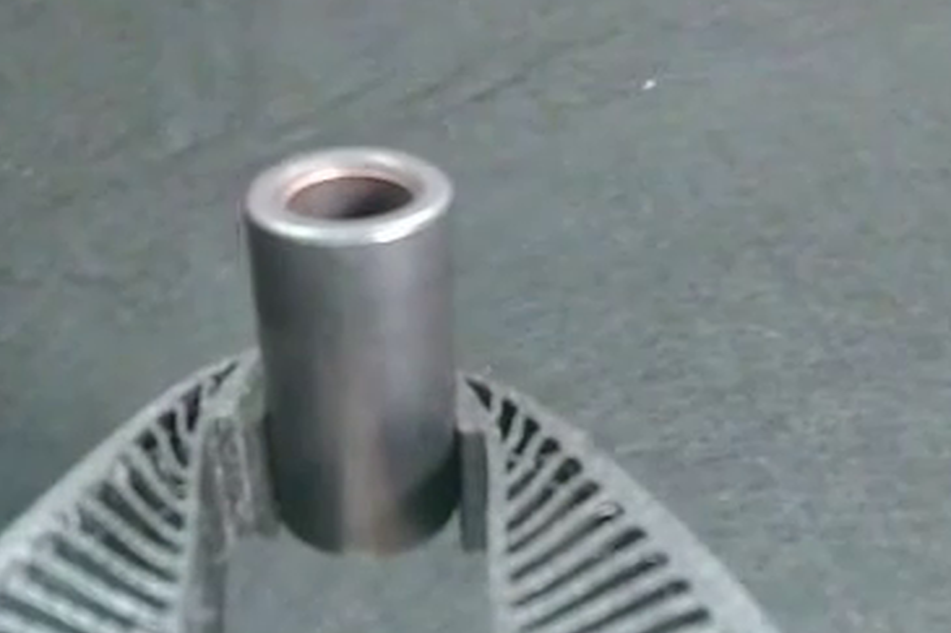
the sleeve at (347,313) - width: 2 centimetres
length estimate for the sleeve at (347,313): 4 centimetres
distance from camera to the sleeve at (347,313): 11 centimetres
